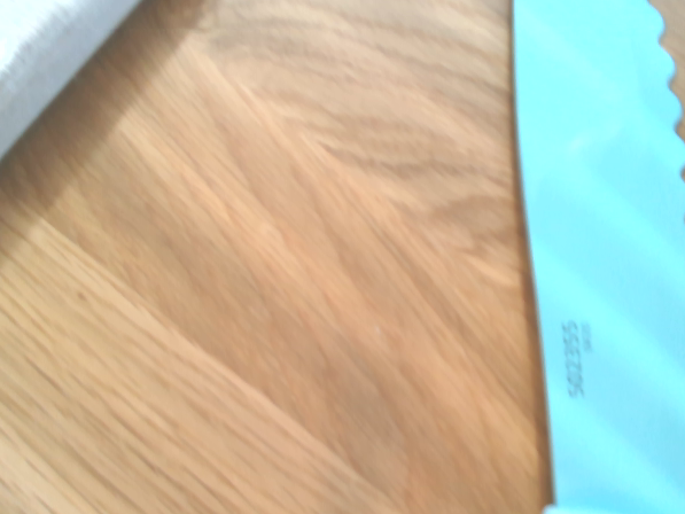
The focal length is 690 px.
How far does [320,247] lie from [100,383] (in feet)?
0.176

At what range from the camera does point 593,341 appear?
5.59 inches

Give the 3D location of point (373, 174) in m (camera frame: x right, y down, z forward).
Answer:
(0.007, -0.018, 0.151)

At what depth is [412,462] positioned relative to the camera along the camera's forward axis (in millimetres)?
145

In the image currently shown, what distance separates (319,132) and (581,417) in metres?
0.080

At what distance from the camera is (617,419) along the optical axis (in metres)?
0.140

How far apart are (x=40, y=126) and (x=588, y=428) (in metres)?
0.130

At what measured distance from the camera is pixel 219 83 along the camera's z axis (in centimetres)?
15.3

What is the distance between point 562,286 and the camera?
0.144 metres

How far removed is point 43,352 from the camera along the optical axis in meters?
0.147

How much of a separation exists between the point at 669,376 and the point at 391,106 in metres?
0.081

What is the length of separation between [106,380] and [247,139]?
59 millimetres

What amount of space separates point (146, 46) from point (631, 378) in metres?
0.124

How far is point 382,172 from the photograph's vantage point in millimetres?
152

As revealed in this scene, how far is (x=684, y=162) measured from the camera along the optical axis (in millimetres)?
151

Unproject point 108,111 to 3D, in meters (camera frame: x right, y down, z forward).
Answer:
(-0.050, -0.031, 0.152)

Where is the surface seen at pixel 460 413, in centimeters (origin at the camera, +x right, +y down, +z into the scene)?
(2.5, 3.3, 14.6)

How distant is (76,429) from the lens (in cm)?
14.5
